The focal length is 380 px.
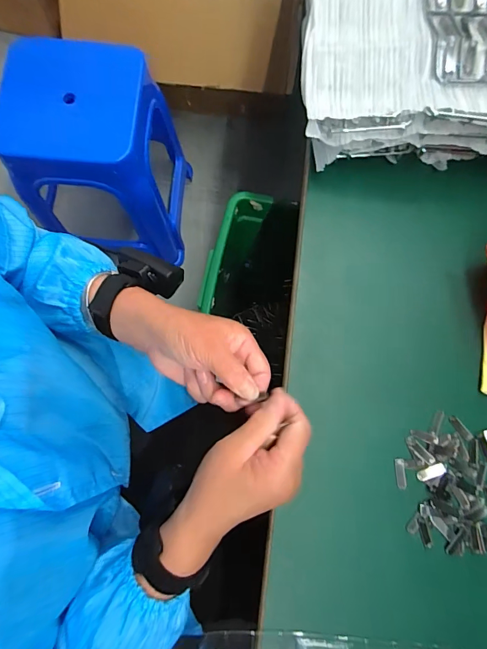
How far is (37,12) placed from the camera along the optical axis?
3.920 feet

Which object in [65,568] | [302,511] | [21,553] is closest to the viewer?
[21,553]

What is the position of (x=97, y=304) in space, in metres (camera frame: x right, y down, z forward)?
(-0.138, -0.018, 0.355)

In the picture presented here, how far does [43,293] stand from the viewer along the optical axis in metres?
0.359

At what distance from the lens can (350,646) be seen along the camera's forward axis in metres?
0.334

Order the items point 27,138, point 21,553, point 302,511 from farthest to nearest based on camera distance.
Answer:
point 27,138 > point 302,511 > point 21,553

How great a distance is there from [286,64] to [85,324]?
0.911 m

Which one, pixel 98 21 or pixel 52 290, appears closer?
pixel 52 290

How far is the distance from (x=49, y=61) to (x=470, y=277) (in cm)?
87.3

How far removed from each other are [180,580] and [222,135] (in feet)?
4.373

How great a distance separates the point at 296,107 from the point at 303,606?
4.415ft

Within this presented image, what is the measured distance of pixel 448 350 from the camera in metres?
0.402

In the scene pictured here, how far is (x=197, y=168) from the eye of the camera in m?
1.289

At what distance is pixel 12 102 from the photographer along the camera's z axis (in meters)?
0.750

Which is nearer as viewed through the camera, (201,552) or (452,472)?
(201,552)

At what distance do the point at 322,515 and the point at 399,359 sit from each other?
0.186 m

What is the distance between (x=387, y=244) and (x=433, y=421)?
0.655 ft

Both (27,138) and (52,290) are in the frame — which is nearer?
(52,290)

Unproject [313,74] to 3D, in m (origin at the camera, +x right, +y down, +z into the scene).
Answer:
(0.070, -0.252, 0.378)

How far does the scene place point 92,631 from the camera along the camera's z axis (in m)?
0.284

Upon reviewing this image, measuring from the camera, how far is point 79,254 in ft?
1.221

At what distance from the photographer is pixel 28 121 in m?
0.751

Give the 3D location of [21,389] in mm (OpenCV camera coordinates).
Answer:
(-156, 46, 264)
